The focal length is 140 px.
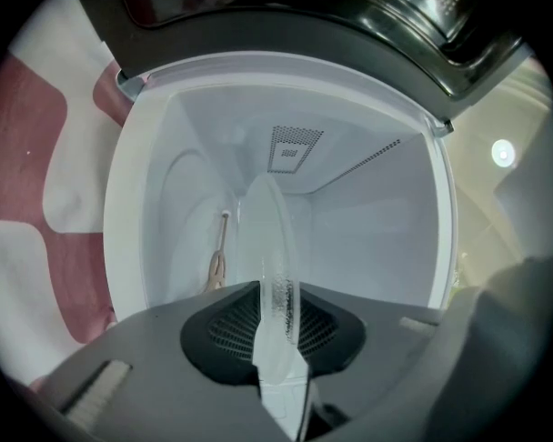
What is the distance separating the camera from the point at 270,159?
0.20m

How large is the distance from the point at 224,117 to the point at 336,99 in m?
0.07

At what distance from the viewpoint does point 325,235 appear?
0.26 metres

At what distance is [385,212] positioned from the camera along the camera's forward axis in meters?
0.12

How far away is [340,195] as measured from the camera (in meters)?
0.20

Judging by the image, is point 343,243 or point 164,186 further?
point 343,243

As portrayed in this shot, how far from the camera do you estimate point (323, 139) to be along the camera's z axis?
0.14 meters

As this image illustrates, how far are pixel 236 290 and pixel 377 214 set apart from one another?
0.505ft

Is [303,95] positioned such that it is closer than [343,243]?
Yes

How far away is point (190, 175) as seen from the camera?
0.09 meters

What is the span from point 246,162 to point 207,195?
0.08 metres

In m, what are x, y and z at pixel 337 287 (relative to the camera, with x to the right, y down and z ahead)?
(0.103, 0.112, 0.207)

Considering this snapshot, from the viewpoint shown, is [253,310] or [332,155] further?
[332,155]

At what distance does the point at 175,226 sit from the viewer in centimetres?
8.2

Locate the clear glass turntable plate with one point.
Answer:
(270, 260)

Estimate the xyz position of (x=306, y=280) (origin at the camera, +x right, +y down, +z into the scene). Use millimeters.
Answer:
(70, 141, 309)

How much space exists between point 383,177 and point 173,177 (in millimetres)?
178

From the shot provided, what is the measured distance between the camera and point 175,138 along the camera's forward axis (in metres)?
0.06
